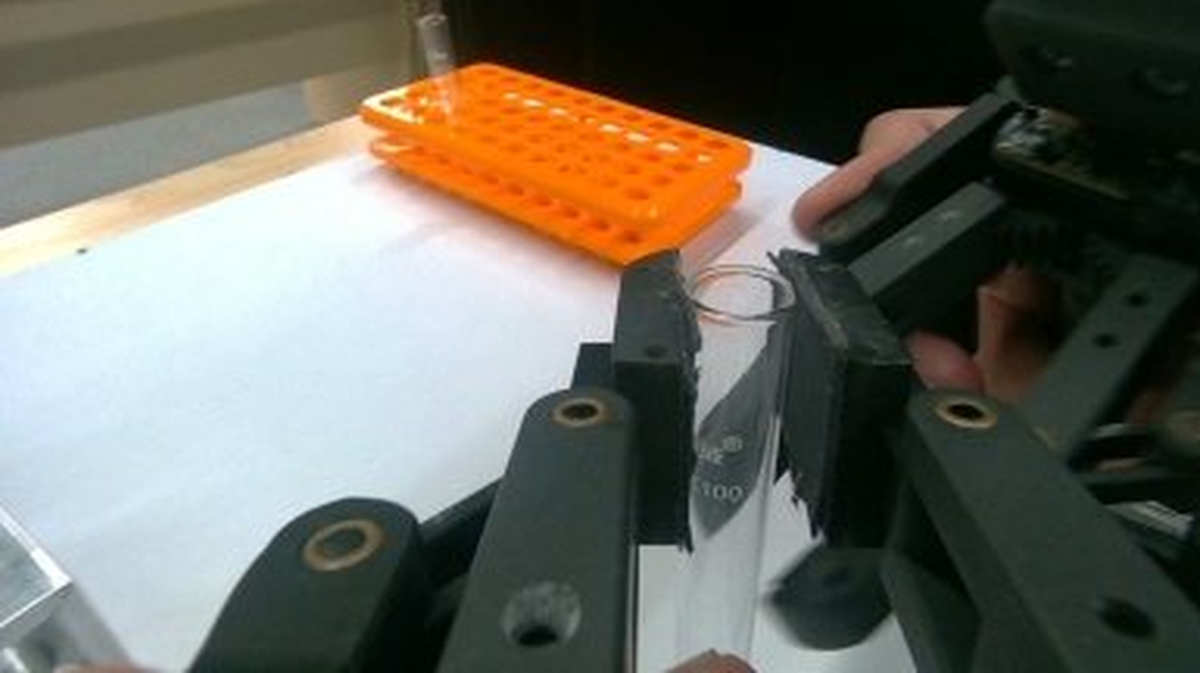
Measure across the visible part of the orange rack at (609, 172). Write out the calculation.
Real span: about 25.0 cm
Edges: (363, 103), (717, 212)
Span in the image = sqrt((717 - 363)^2 + (212 - 103)^2) = 370 px
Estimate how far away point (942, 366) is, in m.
0.148
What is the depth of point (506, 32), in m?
1.428
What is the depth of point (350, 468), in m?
0.265
